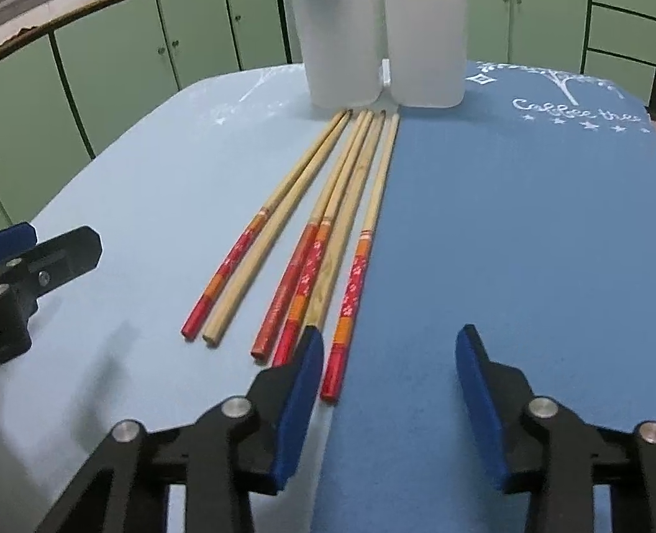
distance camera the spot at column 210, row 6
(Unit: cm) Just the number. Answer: 145.2
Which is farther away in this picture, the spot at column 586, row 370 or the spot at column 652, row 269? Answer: spot at column 652, row 269
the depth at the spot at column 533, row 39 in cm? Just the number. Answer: 134.2
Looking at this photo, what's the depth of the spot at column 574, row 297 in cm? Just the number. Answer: 14.1
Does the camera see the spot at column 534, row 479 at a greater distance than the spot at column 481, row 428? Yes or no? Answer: No
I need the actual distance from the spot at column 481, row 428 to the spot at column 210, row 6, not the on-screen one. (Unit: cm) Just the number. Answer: 196.6
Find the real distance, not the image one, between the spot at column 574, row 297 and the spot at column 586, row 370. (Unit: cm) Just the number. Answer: 3.8
